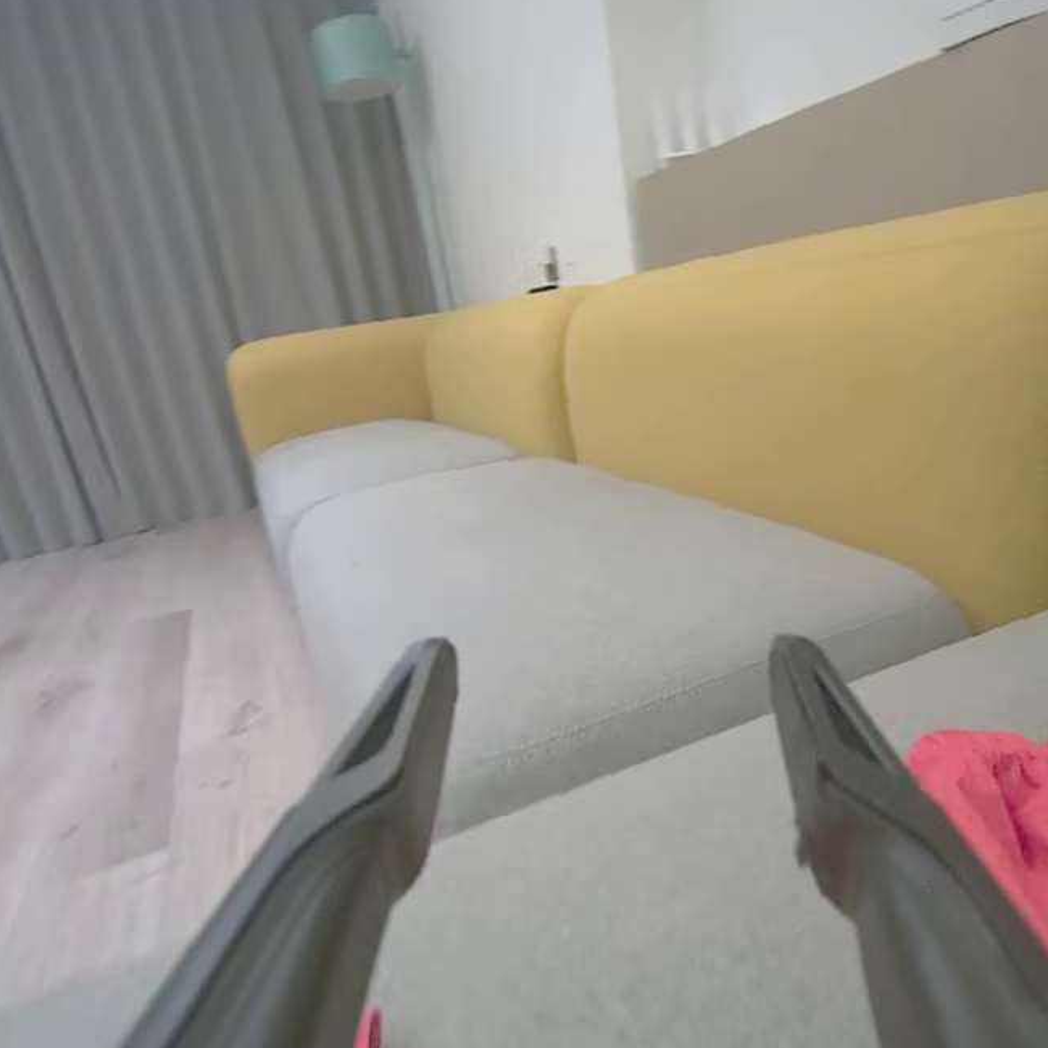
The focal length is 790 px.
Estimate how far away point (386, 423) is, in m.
2.539
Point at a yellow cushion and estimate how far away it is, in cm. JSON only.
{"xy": [937, 382], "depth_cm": 78.6}
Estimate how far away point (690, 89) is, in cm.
180.4
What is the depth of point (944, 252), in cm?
77.5
